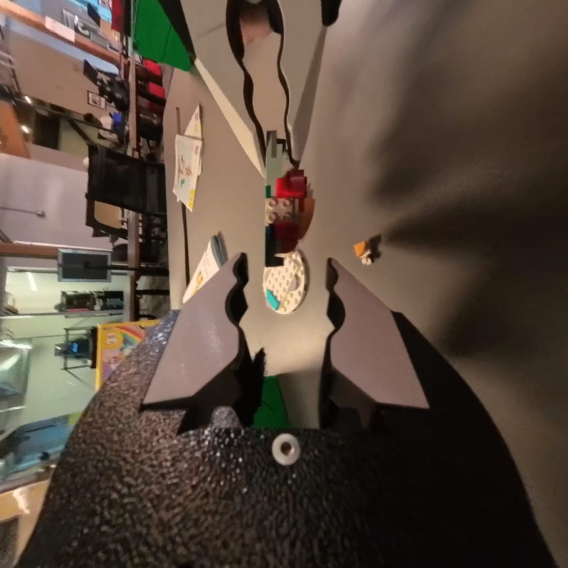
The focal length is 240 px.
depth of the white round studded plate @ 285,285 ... 0.215 m.
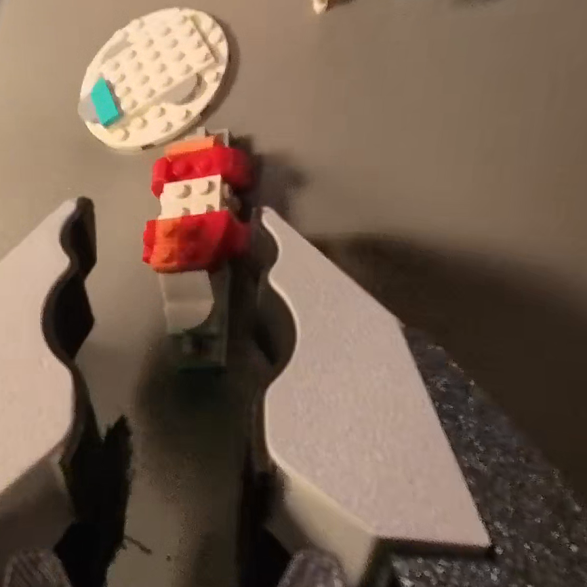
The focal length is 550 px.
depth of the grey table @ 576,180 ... 0.159 m.
